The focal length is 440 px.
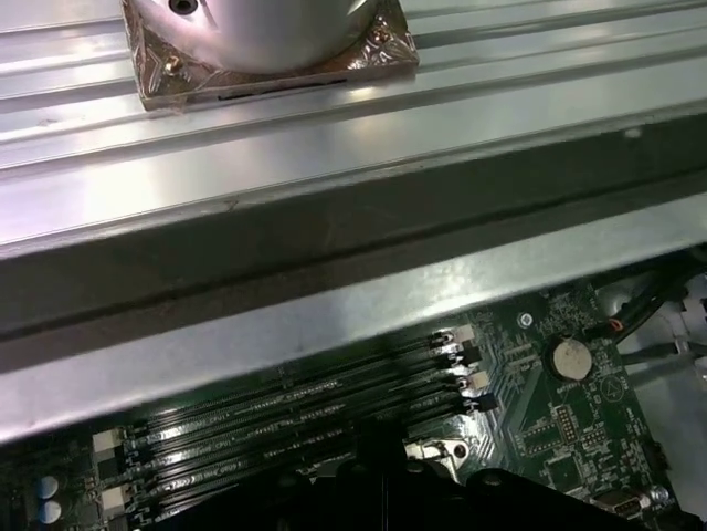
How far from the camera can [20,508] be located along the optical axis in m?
0.169

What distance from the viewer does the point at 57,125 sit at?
22.8 cm

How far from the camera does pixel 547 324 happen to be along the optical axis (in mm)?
218

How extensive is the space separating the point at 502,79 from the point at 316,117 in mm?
123

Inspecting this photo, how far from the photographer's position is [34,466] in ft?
0.565

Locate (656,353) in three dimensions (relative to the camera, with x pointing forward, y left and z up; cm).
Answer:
(24.0, -16.9, -4.6)

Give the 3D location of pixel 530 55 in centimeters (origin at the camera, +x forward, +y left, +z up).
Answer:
(28.3, -11.6, 14.1)

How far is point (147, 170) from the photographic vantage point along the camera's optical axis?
0.230 m

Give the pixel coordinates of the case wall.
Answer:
(331,267)

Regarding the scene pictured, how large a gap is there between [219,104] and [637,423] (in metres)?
0.276

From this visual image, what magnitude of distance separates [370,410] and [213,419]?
0.221 feet

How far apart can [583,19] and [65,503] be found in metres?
0.400

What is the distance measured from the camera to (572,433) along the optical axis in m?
0.207

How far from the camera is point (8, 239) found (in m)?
0.209

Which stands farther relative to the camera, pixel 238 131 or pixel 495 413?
pixel 238 131

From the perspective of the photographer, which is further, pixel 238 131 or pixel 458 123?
pixel 458 123

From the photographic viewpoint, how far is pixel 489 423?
0.203 m

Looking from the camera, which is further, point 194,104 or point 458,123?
point 458,123
